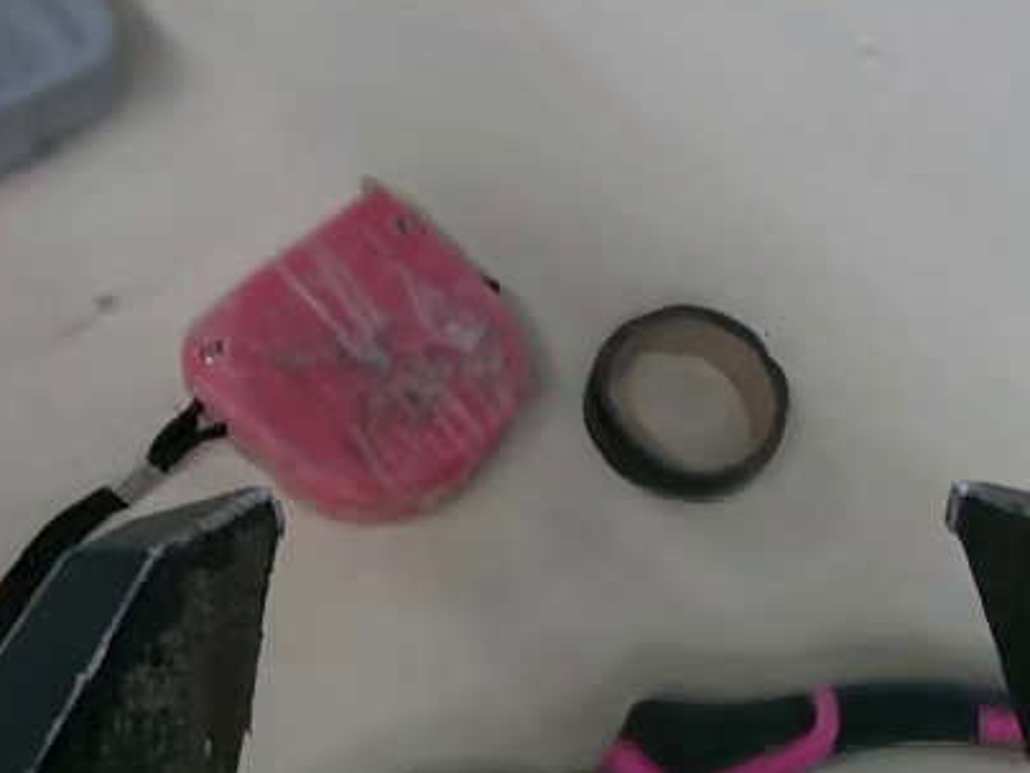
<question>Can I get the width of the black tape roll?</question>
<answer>approx. 0.042m</answer>
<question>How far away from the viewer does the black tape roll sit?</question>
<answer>approx. 0.222m</answer>
